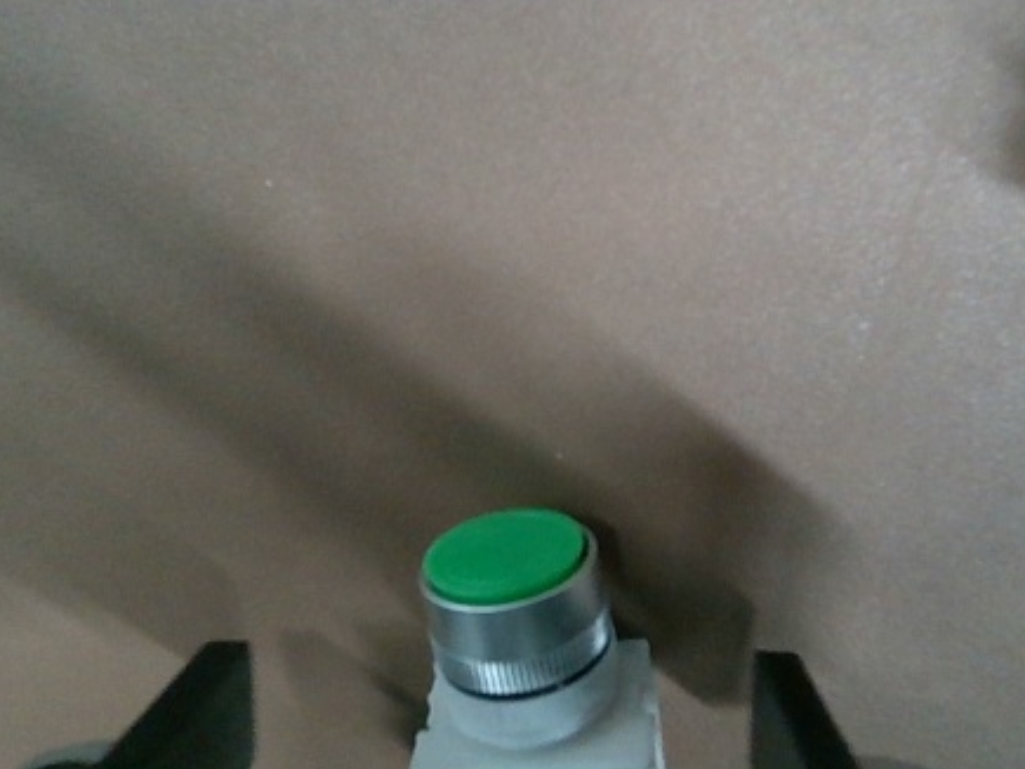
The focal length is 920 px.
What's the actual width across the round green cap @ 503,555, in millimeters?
Approximately 24mm
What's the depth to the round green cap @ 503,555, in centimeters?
Approximately 13.4cm
